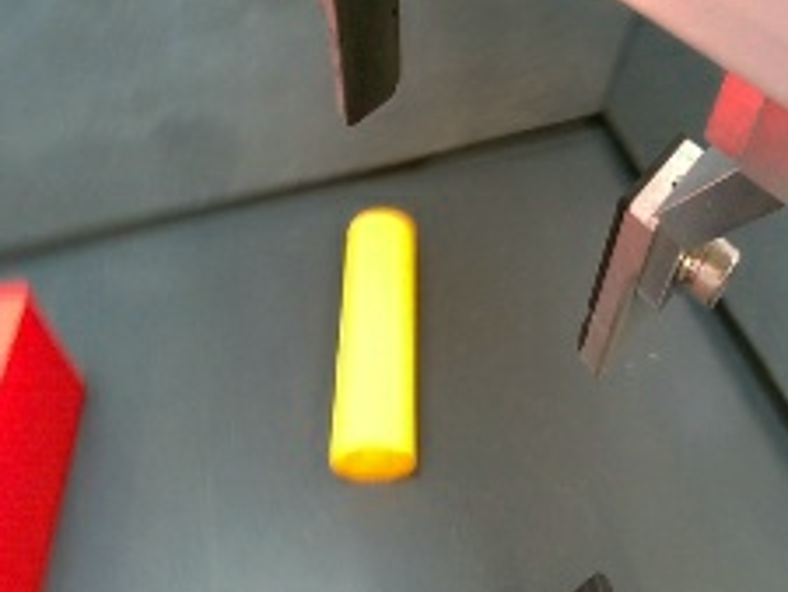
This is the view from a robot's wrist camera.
- Tell me how wide the yellow-orange peg is. Tell me briefly.
- About 0.032 metres across.
- distance camera the yellow-orange peg
Tell me briefly.
- Somewhere near 0.220 metres.
